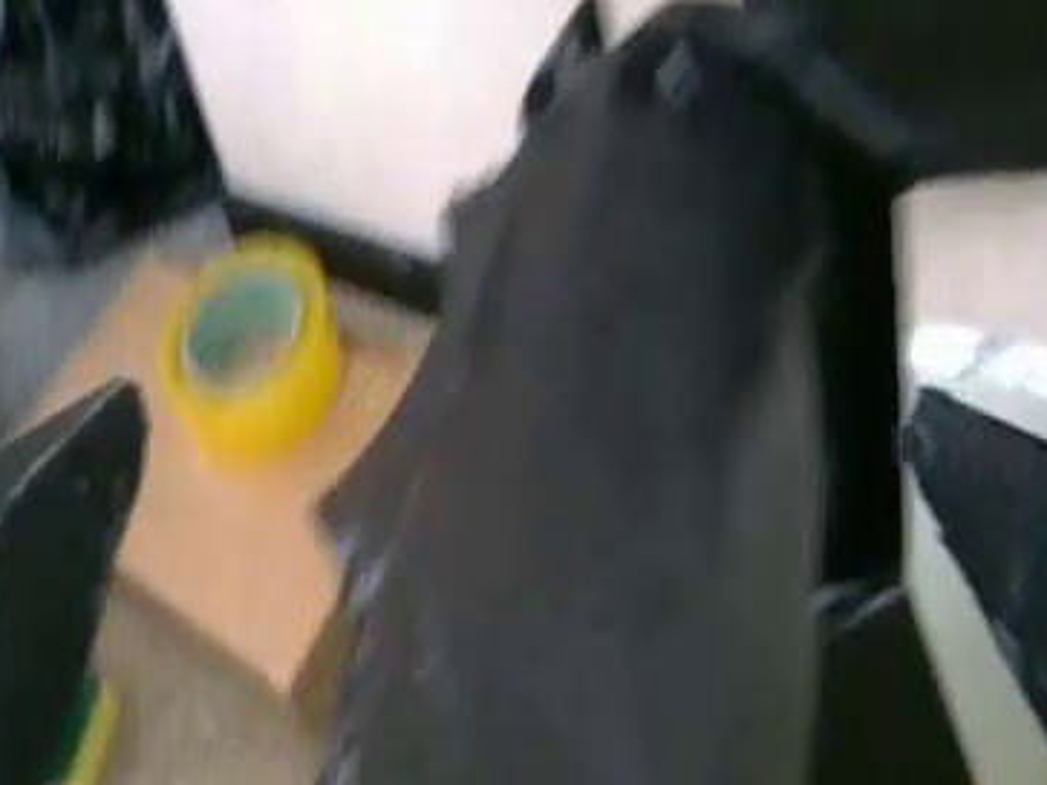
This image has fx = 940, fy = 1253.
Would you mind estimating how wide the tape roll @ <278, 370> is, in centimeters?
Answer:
Maybe 12 cm.
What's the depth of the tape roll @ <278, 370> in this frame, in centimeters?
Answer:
About 60 cm from the camera.
